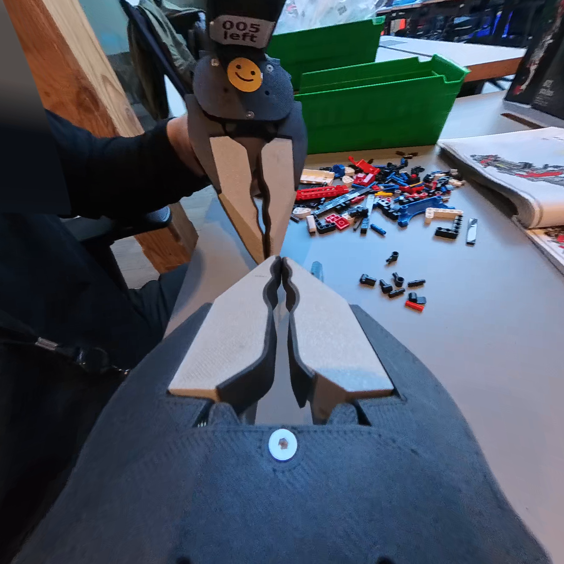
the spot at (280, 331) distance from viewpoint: 22.1 centimeters.
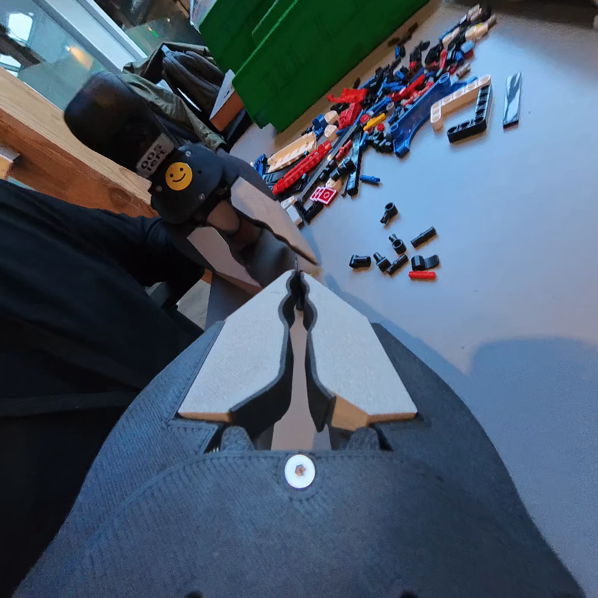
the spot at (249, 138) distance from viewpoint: 55.7 centimeters.
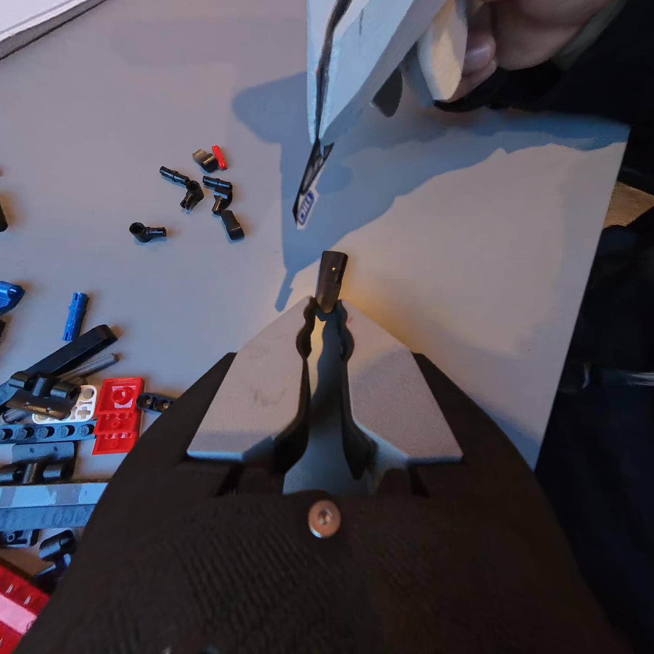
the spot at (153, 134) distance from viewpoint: 16.7 centimeters.
